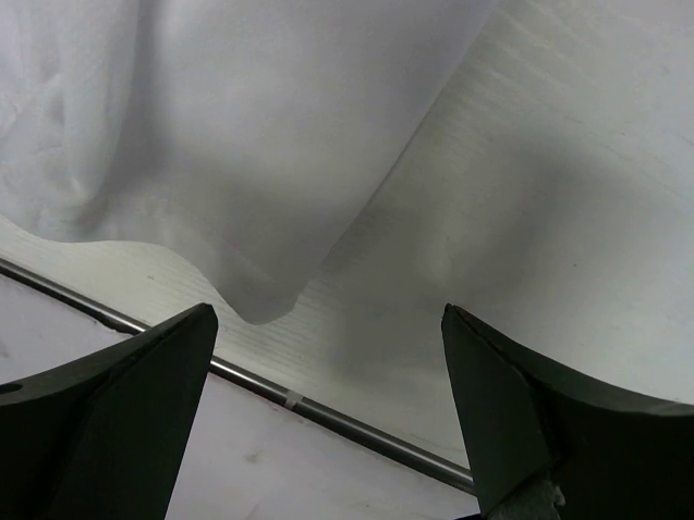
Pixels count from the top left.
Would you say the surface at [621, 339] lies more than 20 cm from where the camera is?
no

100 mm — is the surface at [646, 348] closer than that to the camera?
no

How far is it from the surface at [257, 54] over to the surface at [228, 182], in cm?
4.2 cm

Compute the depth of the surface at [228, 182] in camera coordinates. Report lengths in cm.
13.6 cm

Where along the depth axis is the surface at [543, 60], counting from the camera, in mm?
94 mm

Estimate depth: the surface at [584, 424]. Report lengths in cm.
6.2 cm

